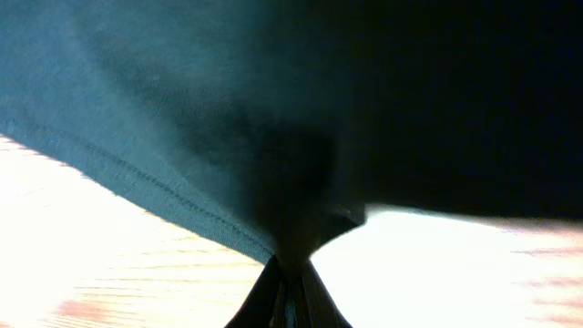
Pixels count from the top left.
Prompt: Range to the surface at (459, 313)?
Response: Approx. 10.7 centimeters.

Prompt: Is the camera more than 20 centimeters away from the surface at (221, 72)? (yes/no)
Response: No.

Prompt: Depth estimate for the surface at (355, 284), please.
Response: Approx. 11.3 centimeters.

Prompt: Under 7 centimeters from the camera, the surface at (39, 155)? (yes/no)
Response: No.

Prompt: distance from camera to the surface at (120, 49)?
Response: Approx. 9.9 centimeters.

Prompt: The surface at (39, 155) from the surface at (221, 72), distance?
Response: Approx. 9.8 centimeters.

